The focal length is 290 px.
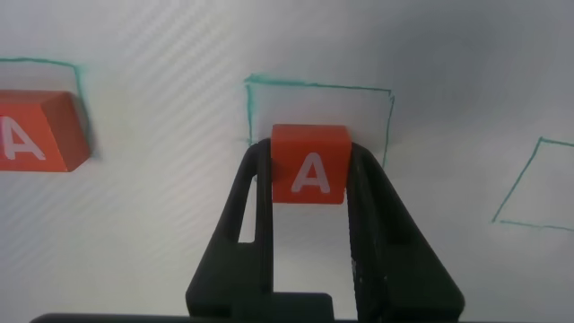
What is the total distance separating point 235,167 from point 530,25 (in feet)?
0.397

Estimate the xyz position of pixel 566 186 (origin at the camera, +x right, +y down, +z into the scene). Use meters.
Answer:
(0.128, 0.010, 0.131)

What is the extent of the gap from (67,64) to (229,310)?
0.109 metres

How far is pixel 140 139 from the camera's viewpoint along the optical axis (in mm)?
124

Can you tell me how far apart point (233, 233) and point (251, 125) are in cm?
5.1

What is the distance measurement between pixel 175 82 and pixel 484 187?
0.467 ft

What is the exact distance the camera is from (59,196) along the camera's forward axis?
0.459 feet

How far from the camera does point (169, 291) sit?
0.173 m

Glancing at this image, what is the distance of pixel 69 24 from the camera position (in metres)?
0.102

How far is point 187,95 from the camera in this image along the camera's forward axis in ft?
0.374

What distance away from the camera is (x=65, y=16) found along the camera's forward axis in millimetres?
101

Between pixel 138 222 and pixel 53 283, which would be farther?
pixel 53 283

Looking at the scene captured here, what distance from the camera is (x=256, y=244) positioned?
77mm

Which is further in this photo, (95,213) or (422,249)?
(95,213)

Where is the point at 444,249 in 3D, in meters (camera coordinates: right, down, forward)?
(0.085, 0.045, 0.153)

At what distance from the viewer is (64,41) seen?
0.344 ft

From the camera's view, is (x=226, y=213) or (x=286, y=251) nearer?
(x=226, y=213)

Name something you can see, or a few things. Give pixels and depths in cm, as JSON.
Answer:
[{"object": "block", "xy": [310, 174], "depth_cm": 11.2}, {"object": "green drawn square", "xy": [318, 112], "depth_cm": 11.6}]
